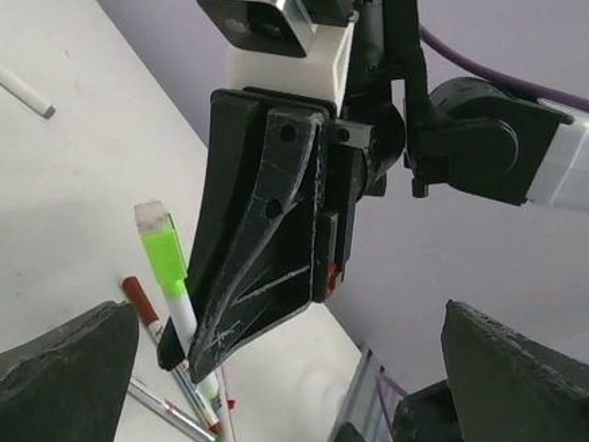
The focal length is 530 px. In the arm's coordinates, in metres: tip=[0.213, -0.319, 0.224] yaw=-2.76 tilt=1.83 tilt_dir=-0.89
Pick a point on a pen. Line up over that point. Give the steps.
Pen: at (140, 392)
Where the gripper would land: below the image
Offset right in the image ≈ 0.058 m
Offset up in the image ≈ 0.150 m
Image right, in the arm's axes = (cos(yaw), sin(yaw)) = (cos(-2.76), sin(-2.76)) = (-0.928, -0.372)
Image up, in the arm's axes = (-sin(yaw), cos(yaw)) = (0.372, -0.928)
Move = offset right × image right + offset up × image up = 0.058 × (-0.928, -0.372) + 0.150 × (0.372, -0.928) = (0.002, -0.161) m
Goal = tip + move = (0.213, -0.319) + (0.002, -0.161) = (0.215, -0.480) m
Distance to move = √(0.002² + (-0.161)²) = 0.161 m
Lined up already (within 0.02 m)? 0.161 ≥ 0.02, so no
